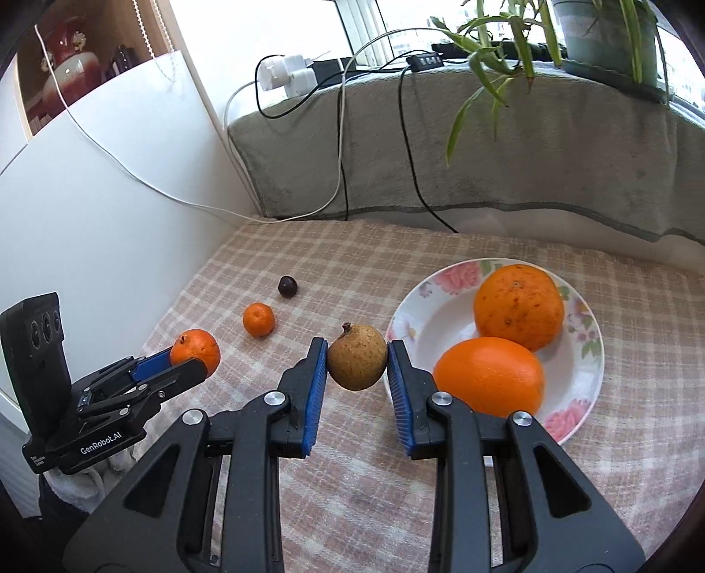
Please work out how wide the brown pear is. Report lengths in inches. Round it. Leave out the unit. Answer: 1
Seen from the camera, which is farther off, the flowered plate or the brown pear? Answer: flowered plate
